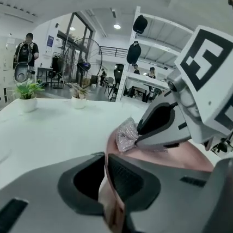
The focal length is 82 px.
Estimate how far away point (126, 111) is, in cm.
41.3
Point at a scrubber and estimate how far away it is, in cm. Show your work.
Position in the image: (126, 135)
Edge pixels: (123, 122), (129, 149)
Size in the image = √((129 − 123)² + (149 − 122)²) = 28 px
Real size ≈ 5.7 cm
Depth = focal length × real size ÷ size in the image = 82 × 5.7 ÷ 28 = 16.7 cm
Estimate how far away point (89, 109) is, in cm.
33.9
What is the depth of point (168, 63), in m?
1.039
